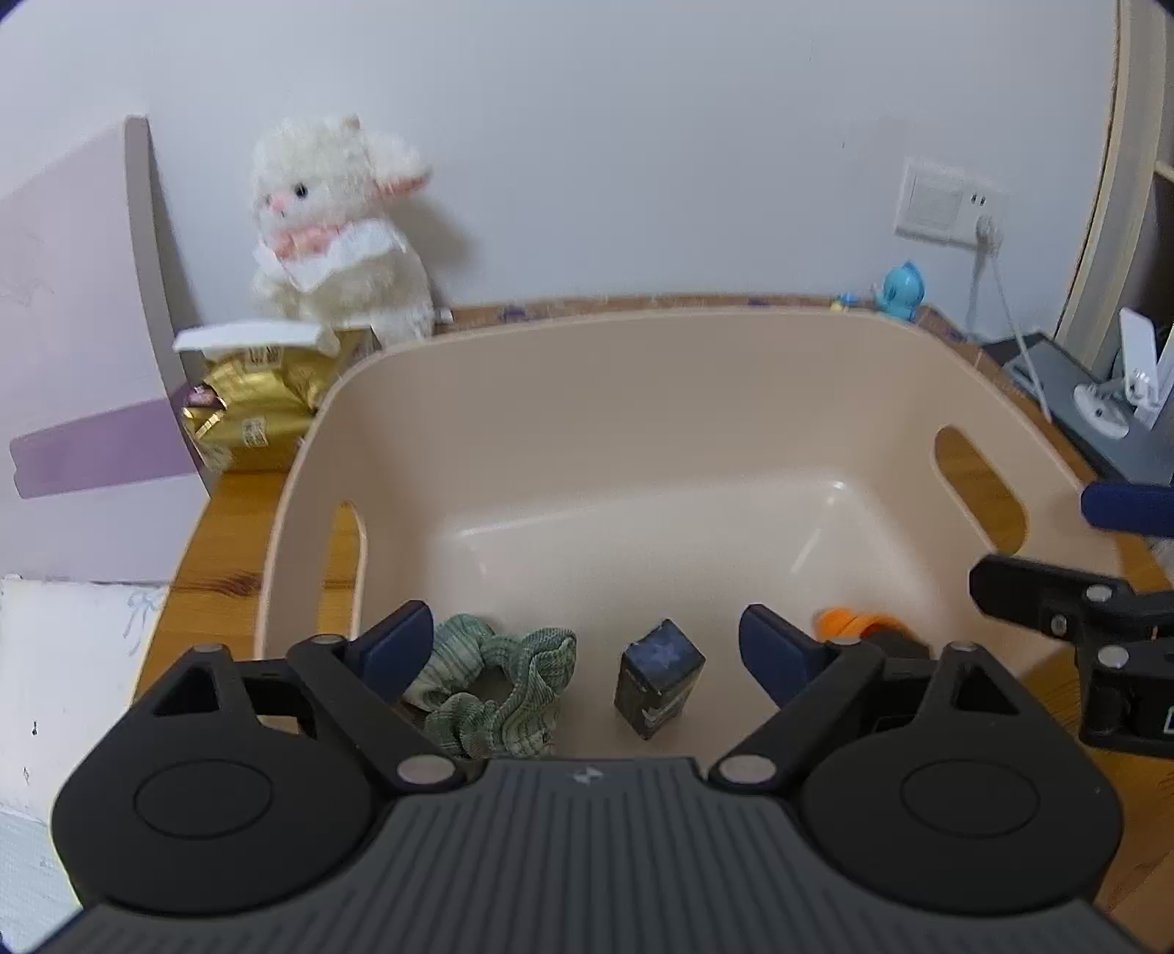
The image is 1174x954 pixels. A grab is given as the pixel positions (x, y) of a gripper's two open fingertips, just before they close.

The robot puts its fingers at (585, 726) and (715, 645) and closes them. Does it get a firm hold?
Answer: Yes

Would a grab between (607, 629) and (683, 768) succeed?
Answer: Yes

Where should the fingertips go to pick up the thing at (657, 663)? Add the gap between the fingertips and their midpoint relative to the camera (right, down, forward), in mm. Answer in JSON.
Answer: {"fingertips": [[610, 647], [702, 735]], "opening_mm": 52, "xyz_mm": [25, 84, 201]}

